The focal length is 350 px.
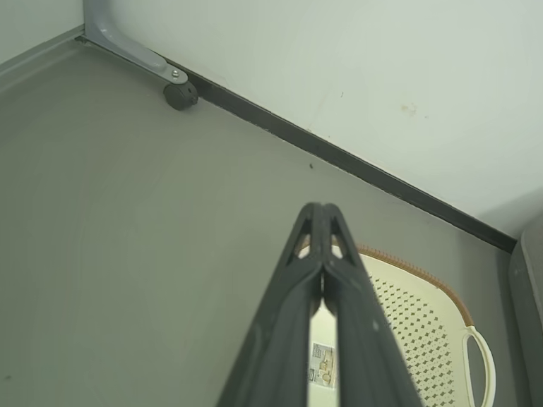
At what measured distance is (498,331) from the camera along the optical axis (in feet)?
2.165

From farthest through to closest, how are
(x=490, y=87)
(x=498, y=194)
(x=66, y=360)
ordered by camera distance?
(x=498, y=194) > (x=490, y=87) > (x=66, y=360)

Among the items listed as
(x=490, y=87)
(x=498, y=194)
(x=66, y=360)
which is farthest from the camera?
(x=498, y=194)

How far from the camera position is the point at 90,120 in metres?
0.647

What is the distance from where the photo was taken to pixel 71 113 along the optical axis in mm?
644

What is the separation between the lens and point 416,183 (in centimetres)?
75.3

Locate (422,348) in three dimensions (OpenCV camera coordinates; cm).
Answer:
(24.0, 23.3, 52.1)

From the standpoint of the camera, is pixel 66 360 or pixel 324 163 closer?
pixel 66 360

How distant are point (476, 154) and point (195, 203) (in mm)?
559

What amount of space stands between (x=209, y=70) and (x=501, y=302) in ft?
2.663

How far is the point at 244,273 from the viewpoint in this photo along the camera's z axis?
570 mm

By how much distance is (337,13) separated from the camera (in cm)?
57.1

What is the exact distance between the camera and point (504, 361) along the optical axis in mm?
621

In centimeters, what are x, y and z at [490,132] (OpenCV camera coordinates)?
(42.5, -13.9, 61.7)

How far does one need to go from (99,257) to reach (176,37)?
1.468ft

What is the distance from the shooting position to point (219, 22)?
65.2cm

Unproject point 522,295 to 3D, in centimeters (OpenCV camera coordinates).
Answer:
(50.9, 18.8, 63.5)

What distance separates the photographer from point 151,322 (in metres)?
0.488

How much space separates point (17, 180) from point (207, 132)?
0.323 m

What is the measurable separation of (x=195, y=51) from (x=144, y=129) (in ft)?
0.621

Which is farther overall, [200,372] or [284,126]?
[284,126]

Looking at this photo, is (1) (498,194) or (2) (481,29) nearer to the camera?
(2) (481,29)

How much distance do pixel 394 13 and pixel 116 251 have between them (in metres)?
0.572
